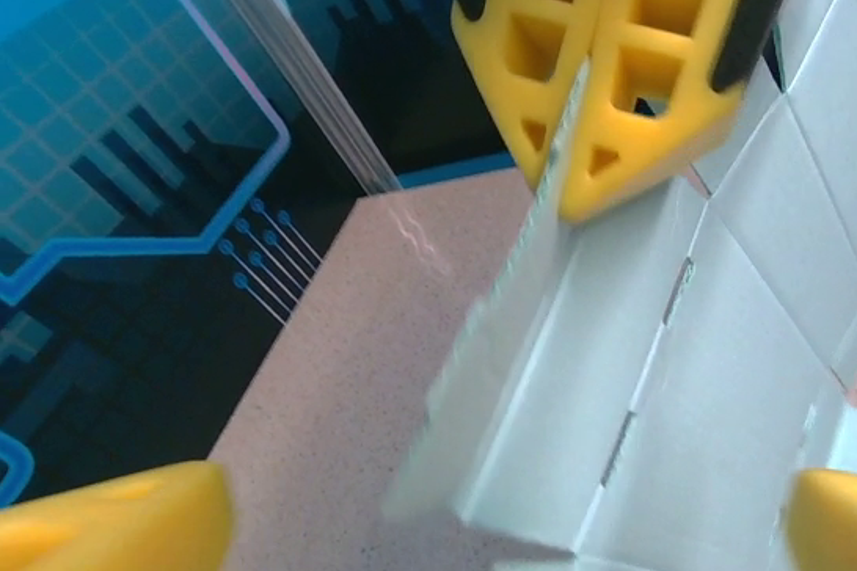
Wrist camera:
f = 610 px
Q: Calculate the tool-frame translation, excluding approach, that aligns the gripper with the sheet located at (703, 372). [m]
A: 0.058 meters right and 0.036 meters down
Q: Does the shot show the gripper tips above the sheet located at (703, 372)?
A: no
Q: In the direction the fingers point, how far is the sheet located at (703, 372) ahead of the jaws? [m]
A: 0.083 meters
